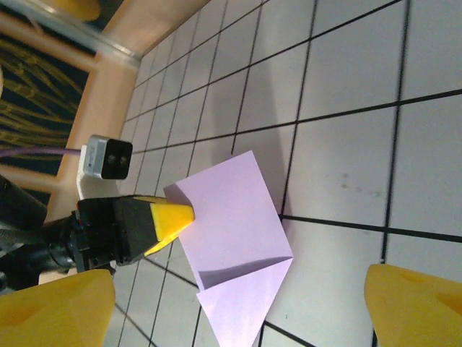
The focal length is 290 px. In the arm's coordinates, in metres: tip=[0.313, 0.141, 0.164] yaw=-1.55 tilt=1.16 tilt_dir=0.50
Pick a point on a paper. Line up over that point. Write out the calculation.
Paper: pixel (240, 256)
Where the gripper would land: (409, 301)
Offset right in the picture ≈ -0.115 m
Offset up in the picture ≈ 0.043 m
Picture right, in the arm's axes = (cos(yaw), sin(yaw)) = (cos(-1.55), sin(-1.55)) = (0.021, -1.000)
Picture up, in the arm's axes = (-sin(yaw), cos(yaw)) = (1.000, 0.021)
Move = offset right × picture right + offset up × picture up = -0.115 × (0.021, -1.000) + 0.043 × (1.000, 0.021) = (0.041, 0.116) m
Target = tip + move = (0.313, 0.141) + (0.041, 0.116) = (0.354, 0.257) m
Distance to move = √(0.041² + 0.116²) = 0.123 m
Already lined up (within 0.02 m)? 0.123 ≥ 0.02, so no
